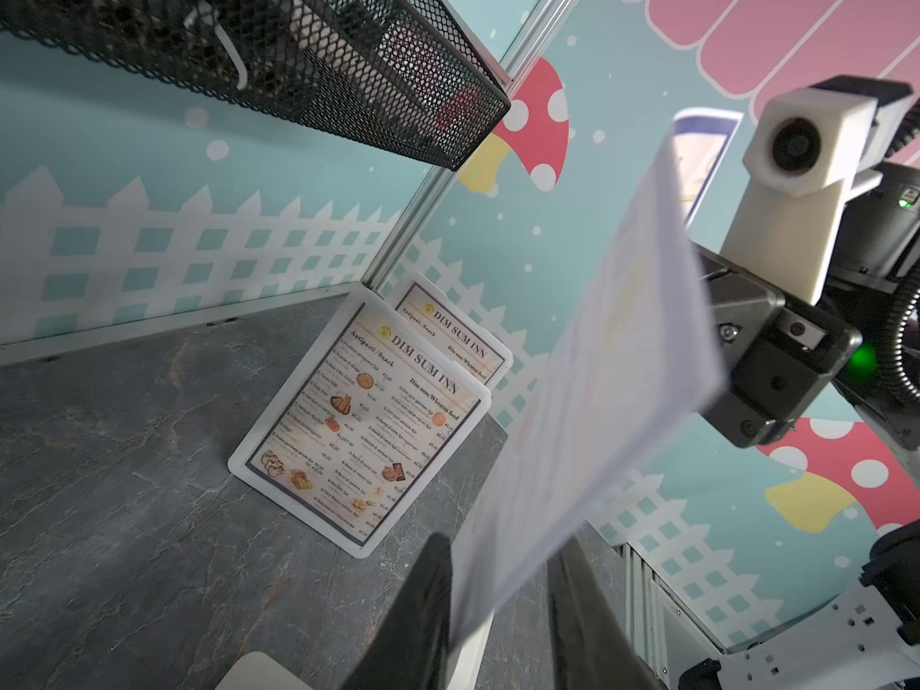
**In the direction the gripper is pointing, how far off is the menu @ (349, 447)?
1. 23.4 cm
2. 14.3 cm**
1

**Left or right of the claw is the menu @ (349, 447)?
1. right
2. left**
2

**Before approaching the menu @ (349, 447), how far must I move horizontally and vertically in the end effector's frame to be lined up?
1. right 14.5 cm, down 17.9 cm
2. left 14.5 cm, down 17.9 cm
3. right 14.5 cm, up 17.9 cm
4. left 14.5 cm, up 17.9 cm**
2

